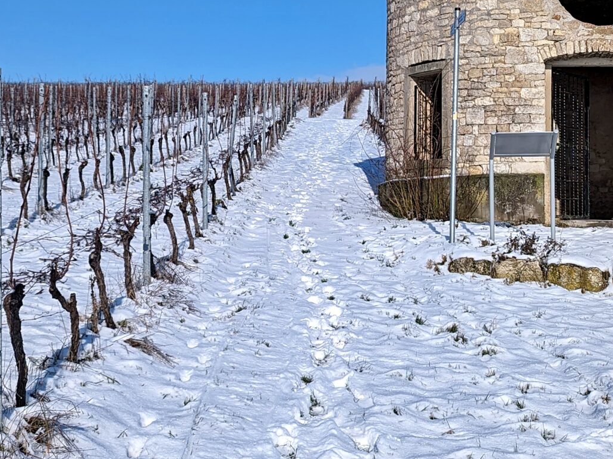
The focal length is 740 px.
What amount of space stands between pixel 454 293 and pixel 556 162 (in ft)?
20.4

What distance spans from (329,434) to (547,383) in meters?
1.86

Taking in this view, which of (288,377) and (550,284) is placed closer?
(288,377)

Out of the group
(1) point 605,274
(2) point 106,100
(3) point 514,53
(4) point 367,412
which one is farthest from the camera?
(2) point 106,100

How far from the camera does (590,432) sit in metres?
4.83

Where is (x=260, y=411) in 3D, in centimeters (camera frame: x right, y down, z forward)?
(-32, 121, 506)

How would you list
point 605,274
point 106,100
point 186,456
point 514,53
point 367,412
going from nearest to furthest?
1. point 186,456
2. point 367,412
3. point 605,274
4. point 514,53
5. point 106,100

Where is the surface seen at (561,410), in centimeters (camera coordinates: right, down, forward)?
(166, 118, 519)

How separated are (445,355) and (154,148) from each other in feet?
55.0

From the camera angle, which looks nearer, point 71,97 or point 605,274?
point 605,274

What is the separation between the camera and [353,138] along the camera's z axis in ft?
93.3

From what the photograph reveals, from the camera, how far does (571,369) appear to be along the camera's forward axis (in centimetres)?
596

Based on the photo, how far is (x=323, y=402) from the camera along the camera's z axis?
523 centimetres

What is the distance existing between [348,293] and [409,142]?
4.98m

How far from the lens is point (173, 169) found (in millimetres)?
18701

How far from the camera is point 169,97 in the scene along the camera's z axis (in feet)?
103

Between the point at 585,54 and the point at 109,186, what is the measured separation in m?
9.86

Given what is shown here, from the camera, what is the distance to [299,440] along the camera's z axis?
4.66m

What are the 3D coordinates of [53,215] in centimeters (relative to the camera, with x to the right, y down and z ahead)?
(-440, -25, 1243)

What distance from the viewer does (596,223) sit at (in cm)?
1194

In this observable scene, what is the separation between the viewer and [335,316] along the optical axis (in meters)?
7.40

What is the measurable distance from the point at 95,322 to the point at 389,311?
2.99 m

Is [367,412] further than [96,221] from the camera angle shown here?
No
